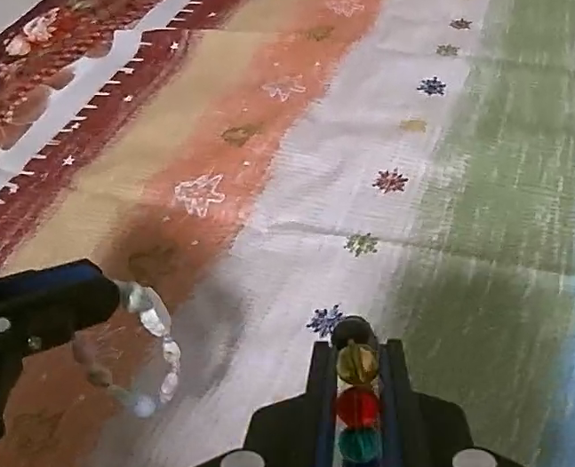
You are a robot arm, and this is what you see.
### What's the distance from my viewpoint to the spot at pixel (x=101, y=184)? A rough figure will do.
44 centimetres

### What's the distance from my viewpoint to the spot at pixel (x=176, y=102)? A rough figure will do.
50 centimetres

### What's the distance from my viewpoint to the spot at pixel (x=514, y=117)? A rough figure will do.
39 centimetres

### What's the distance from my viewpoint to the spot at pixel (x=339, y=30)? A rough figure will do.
52 centimetres

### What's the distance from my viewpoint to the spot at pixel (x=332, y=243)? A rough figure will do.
35 centimetres

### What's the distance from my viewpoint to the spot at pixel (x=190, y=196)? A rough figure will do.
41 centimetres

